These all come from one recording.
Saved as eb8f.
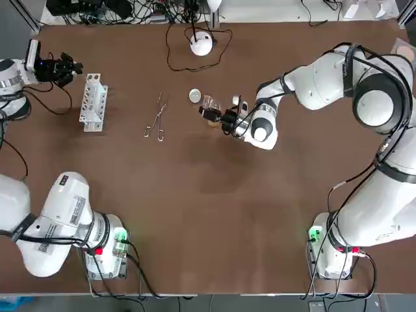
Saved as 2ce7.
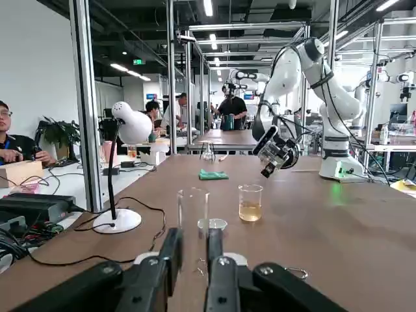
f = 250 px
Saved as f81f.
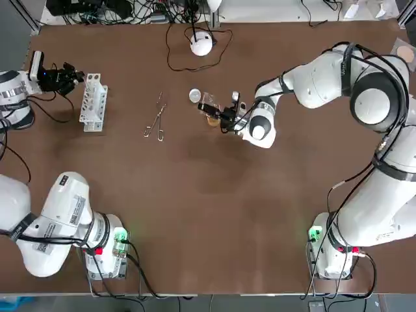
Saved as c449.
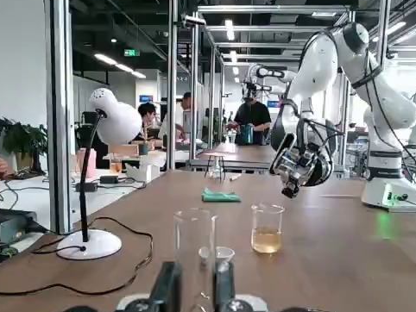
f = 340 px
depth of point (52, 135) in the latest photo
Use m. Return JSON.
{"answer_m": 0.813}
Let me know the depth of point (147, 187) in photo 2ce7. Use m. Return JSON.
{"answer_m": 1.129}
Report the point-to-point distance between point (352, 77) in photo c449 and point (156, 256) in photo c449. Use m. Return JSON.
{"answer_m": 0.949}
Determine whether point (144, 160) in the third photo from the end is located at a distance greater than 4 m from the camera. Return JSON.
{"answer": false}
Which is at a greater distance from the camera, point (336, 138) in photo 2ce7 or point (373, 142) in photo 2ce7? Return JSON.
{"answer": "point (373, 142) in photo 2ce7"}
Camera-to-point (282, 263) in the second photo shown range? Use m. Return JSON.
{"answer_m": 0.550}
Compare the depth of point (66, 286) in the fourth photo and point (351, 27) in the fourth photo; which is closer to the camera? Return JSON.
{"answer": "point (66, 286) in the fourth photo"}
